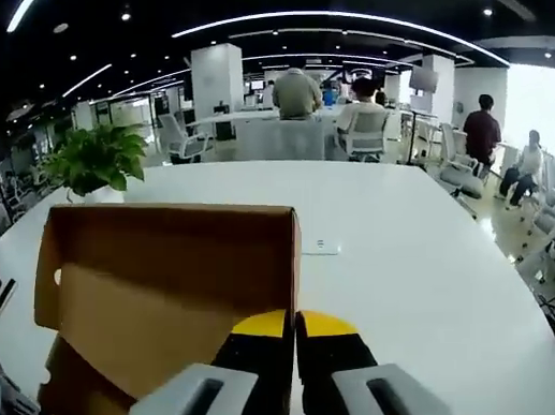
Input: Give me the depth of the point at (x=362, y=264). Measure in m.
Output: 0.409 metres
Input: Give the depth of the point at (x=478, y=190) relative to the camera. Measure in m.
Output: 1.678 metres
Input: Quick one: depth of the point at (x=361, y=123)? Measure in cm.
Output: 217.8 centimetres
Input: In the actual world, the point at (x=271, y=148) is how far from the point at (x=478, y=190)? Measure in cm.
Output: 218.1 centimetres
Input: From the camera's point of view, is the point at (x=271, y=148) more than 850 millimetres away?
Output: yes
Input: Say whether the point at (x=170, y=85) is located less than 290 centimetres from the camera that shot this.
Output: no
